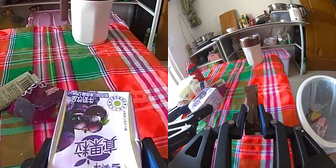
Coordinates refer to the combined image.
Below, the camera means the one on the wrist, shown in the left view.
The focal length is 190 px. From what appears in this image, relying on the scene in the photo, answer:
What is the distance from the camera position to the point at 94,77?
287 mm

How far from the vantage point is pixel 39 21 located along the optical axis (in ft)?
3.190

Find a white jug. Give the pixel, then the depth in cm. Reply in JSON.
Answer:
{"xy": [90, 11], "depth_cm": 32.0}

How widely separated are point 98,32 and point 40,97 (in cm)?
20.8

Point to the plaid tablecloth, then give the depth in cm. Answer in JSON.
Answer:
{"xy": [45, 57], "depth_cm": 32.9}

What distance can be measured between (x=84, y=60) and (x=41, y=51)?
0.092 m

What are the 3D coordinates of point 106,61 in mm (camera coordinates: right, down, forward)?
(38, -38, 319)

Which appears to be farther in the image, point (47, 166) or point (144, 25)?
point (144, 25)

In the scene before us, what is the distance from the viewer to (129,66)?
0.314 m

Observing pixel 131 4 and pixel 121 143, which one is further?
pixel 131 4

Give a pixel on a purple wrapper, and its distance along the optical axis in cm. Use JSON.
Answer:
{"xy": [39, 103], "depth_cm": 18.9}

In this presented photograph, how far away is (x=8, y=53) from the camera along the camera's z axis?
339mm

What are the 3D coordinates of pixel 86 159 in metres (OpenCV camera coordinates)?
(0.001, 0.040, 0.094)

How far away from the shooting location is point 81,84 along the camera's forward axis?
10.75 inches

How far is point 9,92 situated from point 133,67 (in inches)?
7.91

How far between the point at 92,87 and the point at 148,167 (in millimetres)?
185

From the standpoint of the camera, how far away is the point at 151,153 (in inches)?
3.67

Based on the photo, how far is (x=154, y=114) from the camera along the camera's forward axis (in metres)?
0.229

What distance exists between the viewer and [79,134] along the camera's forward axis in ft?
0.351

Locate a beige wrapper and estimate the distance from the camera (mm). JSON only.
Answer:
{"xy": [9, 90], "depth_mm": 233}

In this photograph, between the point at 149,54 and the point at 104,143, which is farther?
the point at 149,54
